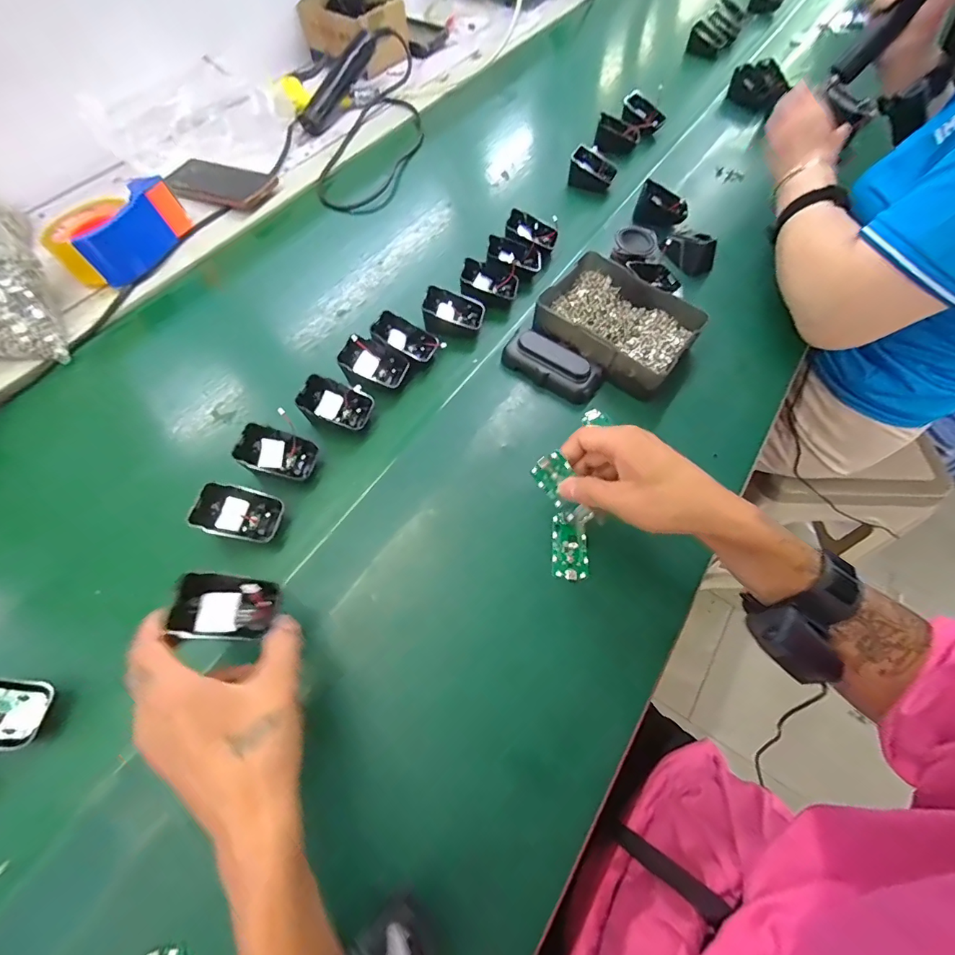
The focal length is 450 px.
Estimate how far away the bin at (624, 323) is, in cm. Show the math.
Opposite edges: (559, 280), (678, 363)
Actual size ~ 16.3 cm
Apparent size = sqrt((678 - 559)**2 + (363 - 280)**2) = 145 px
Distance from the camera = focal length * actual size / apparent size = 450 * 16.3 / 145 = 50.6 cm
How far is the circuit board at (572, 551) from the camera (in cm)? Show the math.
Opposite edges: (562, 512), (561, 579)
Actual size ~ 6.0 cm
Apparent size = sqrt((562 - 561)**2 + (579 - 512)**2) = 67 px
Distance from the camera = focal length * actual size / apparent size = 450 * 6.0 / 67 = 40.3 cm
